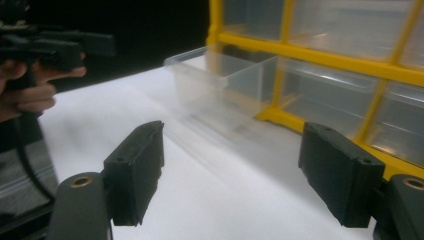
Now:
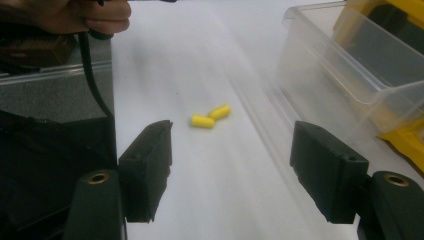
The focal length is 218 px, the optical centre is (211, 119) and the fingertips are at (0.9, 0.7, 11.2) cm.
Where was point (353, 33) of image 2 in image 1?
[220, 65]
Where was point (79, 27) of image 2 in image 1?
[11, 113]
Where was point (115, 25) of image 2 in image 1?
[43, 103]
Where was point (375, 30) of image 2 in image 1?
[232, 60]
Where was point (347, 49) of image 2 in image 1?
[224, 75]
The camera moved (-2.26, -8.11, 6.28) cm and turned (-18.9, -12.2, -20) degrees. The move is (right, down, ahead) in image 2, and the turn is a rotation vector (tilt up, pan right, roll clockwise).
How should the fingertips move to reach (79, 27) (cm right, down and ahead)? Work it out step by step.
In image 1: (11, 113)
Lens distortion: small
With the camera's turn undone = (11, 113) rotated by (18.9, 12.2, 20) degrees = (92, -14)
Shift in y = -14 − 27 = -41 px
Pixels from centre = -14 − 119 = -133 px
Depth = (focal length × move down − pixels from centre × move ahead) ÷ shift = (218 × (-8.11) − (-133) × 6.28) ÷ (-41) = (-1767.98 − (-835.24)) ÷ (-41) = -932.74 ÷ (-41) = 22.7 cm
Right of the camera ≈ -13.9 cm
Down from the camera ≈ -9.8 cm
Offset = (right, down, depth) − fingertips = (-13.9, -9.8, 22.7) − (0.9, 0.7, 11.2) = (-14.8, -10.5, 11.5) cm
Would closing now pinch that exact spot? no
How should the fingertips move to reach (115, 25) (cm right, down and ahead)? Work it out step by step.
In image 1: (43, 103)
Lens distortion: small
With the camera's turn undone = (43, 103) rotated by (18.9, 12.2, 20) degrees = (119, -16)
Shift in y = -16 − 25 = -41 px
Pixels from centre = -16 − 119 = -135 px
Depth = (focal length × move down − pixels from centre × move ahead) ÷ shift = (218 × (-8.11) − (-135) × 6.28) ÷ (-41) = (-1767.98 − (-847.8)) ÷ (-41) = -920.18 ÷ (-41) = 22.4 cm
Right of the camera = (x − centre x) × depth ÷ focal length = (115 − 211) × 22.4 ÷ 218 = -9.9 cm
Down from the camera = (y − centre y) × depth ÷ focal length = (25 − 119) × 22.4 ÷ 218 = -9.7 cm
Offset = (right, down, depth) − fingertips = (-9.9, -9.7, 22.4) − (0.9, 0.7, 11.2) = (-10.8, -10.4, 11.2) cm
Would closing now pinch that exact spot? no
